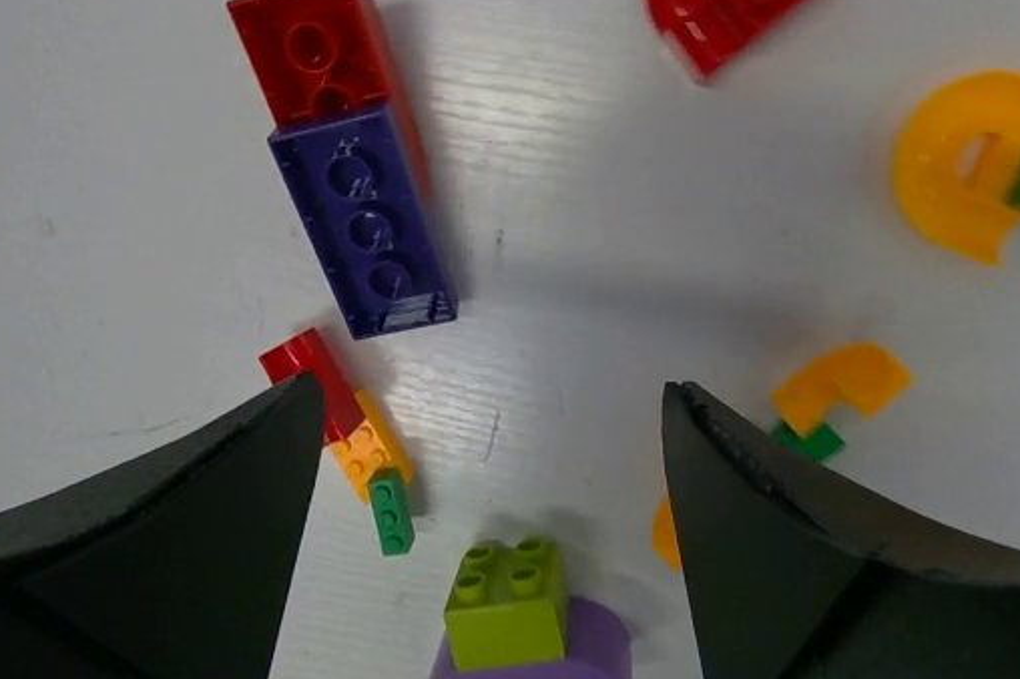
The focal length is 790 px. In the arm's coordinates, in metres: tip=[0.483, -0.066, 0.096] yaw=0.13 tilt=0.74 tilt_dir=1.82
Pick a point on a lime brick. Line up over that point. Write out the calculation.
Lime brick: at (508, 599)
Spot straight below the gripper: (534, 316)
Offset right in the image ≈ -0.003 m
Offset up in the image ≈ -0.076 m
Image right, in the arm's axes = (cos(yaw), sin(yaw)) = (cos(0.13), sin(0.13)) = (0.992, 0.130)
Image up, in the arm's axes = (-sin(yaw), cos(yaw)) = (-0.130, 0.992)
Move = offset right * image right + offset up * image up = -0.003 * (0.992, 0.130) + (-0.076) * (-0.130, 0.992) = (0.007, -0.076) m
Target = tip + move = (0.483, -0.066) + (0.007, -0.076) = (0.490, -0.142) m
Distance to move = sqrt(0.007^2 + (-0.076)^2) = 0.076 m
Already lined up (within 0.02 m)? 0.076 >= 0.02, so no
